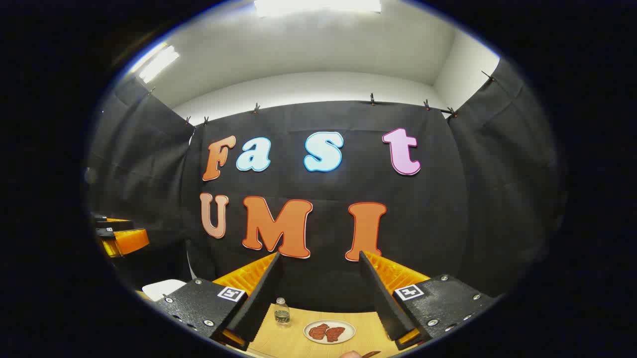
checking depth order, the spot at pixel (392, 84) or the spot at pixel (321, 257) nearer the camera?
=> spot at pixel (321, 257)
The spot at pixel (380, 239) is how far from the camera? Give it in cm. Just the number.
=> 59.8
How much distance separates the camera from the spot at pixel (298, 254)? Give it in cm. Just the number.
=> 62.9
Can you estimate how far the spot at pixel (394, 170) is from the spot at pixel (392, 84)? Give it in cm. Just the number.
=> 163.3
